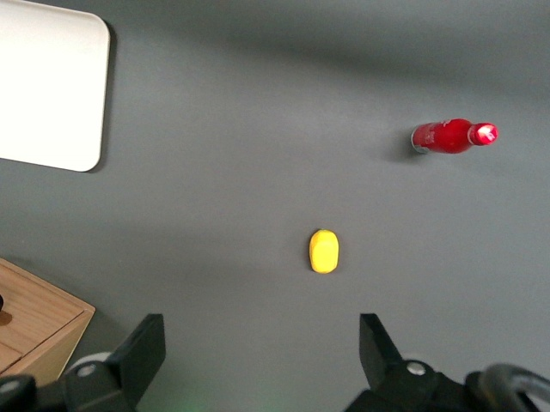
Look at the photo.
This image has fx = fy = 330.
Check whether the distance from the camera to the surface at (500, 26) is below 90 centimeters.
Yes
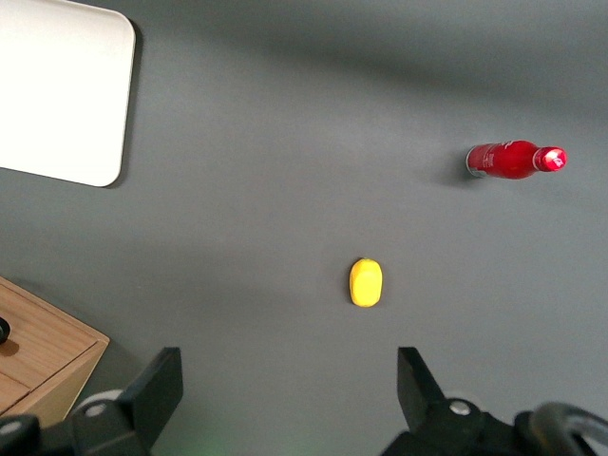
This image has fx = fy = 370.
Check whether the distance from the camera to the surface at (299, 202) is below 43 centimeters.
No
